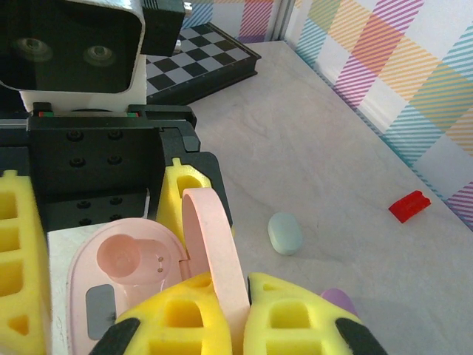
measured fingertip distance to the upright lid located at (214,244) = 26 mm
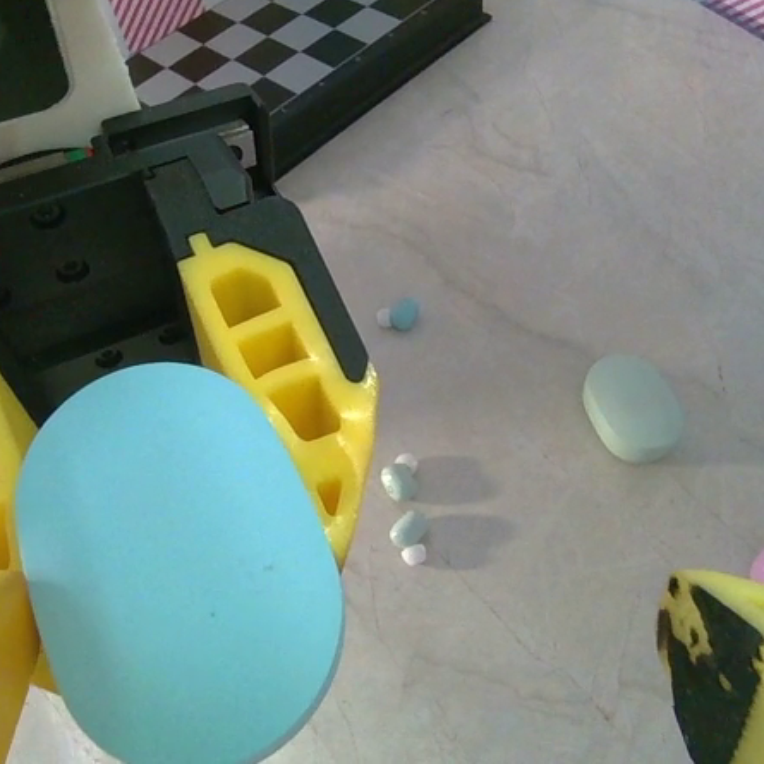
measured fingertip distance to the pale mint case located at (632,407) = 302 mm
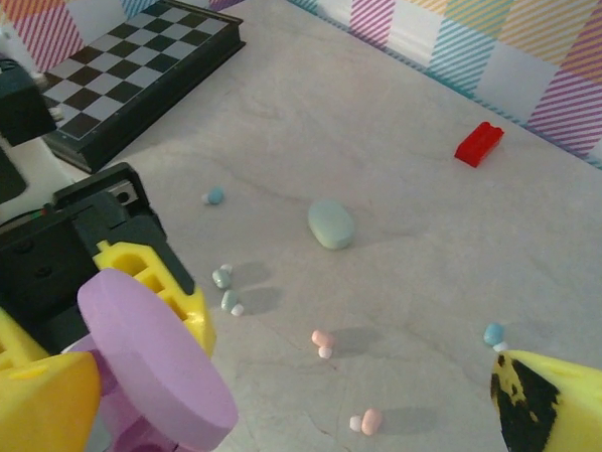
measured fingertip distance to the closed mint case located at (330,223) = 338 mm
